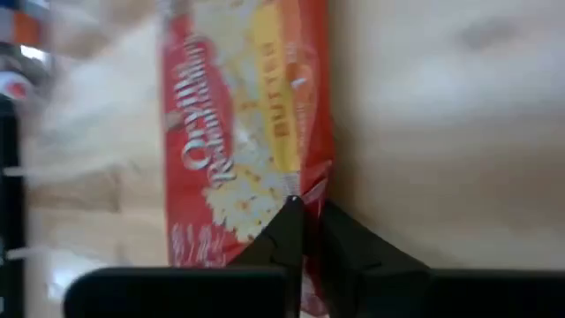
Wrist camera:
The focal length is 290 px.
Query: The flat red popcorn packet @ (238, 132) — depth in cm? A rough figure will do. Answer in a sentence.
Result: The distance from the camera to the flat red popcorn packet @ (238, 132) comes out to 13 centimeters.
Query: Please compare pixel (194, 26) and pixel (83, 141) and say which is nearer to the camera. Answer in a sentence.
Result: Of pixel (194, 26) and pixel (83, 141), the one in front from the camera's view is pixel (194, 26).
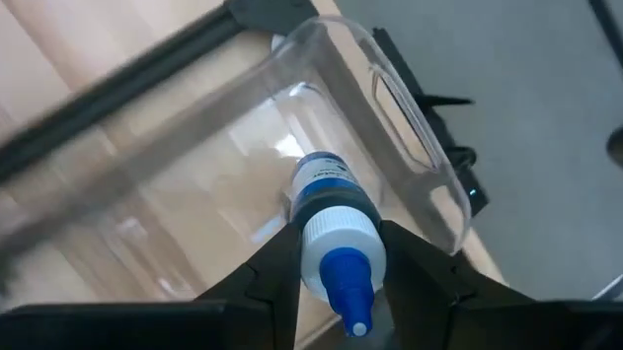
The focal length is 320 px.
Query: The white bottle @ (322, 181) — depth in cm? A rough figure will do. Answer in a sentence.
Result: The distance from the camera to the white bottle @ (322, 181) comes out to 12 centimeters.
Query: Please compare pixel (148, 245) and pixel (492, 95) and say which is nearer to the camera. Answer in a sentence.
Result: Of pixel (148, 245) and pixel (492, 95), the one in front from the camera's view is pixel (148, 245).
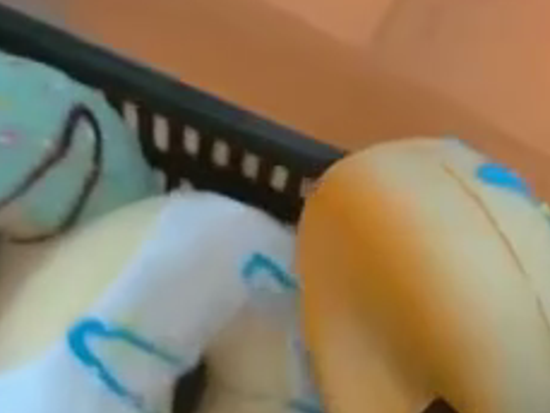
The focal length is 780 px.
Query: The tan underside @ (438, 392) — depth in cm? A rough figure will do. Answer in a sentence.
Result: The distance from the camera to the tan underside @ (438, 392) comes out to 10 centimeters.
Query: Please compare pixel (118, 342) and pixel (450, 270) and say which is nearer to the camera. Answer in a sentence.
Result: Of pixel (118, 342) and pixel (450, 270), the one in front from the camera's view is pixel (450, 270).
